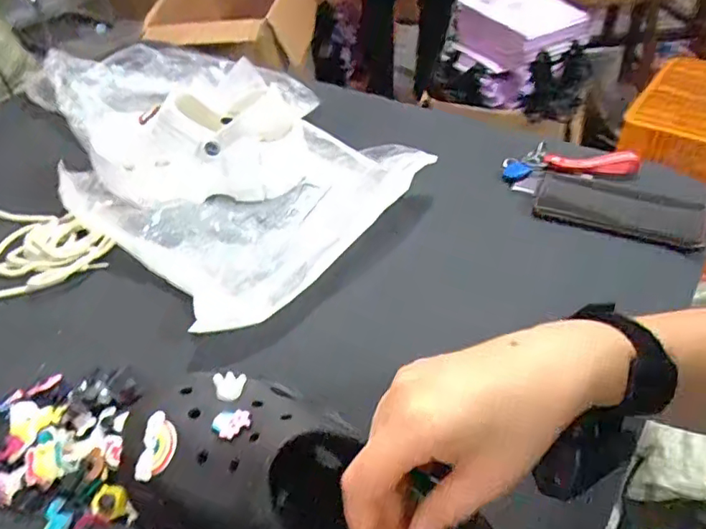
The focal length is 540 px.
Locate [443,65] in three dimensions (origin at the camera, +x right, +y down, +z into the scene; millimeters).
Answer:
(256, -566, 1536)

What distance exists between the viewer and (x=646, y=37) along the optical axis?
233.0cm

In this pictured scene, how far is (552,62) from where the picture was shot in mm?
1420

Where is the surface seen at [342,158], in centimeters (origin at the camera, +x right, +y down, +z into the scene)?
(-1.3, -13.0, 66.5)

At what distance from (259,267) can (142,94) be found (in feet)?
1.584

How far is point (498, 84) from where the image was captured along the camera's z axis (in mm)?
1444

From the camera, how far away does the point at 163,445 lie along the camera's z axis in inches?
12.74

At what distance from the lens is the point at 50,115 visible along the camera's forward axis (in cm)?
79.7

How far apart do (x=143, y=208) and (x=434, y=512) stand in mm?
501

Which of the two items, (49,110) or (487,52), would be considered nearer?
(49,110)

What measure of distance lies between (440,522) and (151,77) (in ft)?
2.690

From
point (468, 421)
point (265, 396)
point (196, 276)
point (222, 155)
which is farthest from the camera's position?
point (222, 155)

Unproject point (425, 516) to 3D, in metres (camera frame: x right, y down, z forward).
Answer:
(0.034, 0.119, 0.256)

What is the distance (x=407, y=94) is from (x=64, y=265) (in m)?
2.091

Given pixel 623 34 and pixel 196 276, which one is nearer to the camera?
pixel 196 276

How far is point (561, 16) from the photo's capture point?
1687mm

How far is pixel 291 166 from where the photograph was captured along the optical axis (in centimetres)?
64.3

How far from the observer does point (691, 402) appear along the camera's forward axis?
1.086 feet

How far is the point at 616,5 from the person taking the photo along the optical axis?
2.019 meters

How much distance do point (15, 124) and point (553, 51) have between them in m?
1.211

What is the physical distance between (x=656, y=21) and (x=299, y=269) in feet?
8.029

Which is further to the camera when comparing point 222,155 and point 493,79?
point 493,79

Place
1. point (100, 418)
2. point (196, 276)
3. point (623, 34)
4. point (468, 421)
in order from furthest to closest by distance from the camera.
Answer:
point (623, 34)
point (196, 276)
point (100, 418)
point (468, 421)
